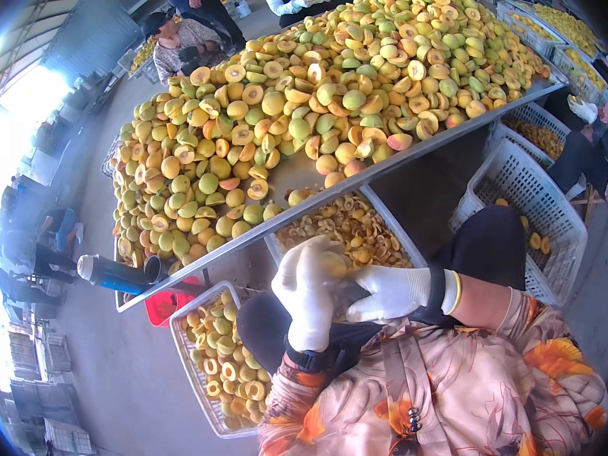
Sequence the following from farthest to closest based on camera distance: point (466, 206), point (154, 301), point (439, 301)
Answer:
point (154, 301), point (466, 206), point (439, 301)

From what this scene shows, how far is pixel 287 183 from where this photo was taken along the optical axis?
0.672 meters

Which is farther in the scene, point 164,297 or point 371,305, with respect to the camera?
point 164,297

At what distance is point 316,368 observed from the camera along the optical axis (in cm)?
28.6

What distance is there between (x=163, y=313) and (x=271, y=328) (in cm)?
83.9

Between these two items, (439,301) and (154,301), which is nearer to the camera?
(439,301)

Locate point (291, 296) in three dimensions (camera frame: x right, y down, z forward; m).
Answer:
(-0.016, 0.087, 0.287)

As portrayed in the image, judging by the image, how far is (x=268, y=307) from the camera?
1.208ft

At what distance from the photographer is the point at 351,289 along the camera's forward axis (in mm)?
290

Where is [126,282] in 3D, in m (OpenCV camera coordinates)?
(-0.556, 0.167, 0.563)

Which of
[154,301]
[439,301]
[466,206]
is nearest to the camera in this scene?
[439,301]

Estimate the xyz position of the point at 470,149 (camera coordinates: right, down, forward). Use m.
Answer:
(0.734, -0.353, 0.797)

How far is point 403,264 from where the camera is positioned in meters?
0.642

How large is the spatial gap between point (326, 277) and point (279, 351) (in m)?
0.176

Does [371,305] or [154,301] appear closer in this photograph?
[371,305]

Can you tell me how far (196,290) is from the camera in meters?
0.955

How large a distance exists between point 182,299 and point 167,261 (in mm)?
238

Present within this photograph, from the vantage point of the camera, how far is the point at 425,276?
26.6 cm

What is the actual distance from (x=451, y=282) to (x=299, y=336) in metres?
0.215

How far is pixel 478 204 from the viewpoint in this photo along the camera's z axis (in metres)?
0.544

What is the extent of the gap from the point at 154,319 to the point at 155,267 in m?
0.412

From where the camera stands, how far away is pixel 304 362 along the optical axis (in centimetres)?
28.8

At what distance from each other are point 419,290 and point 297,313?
6.33 inches
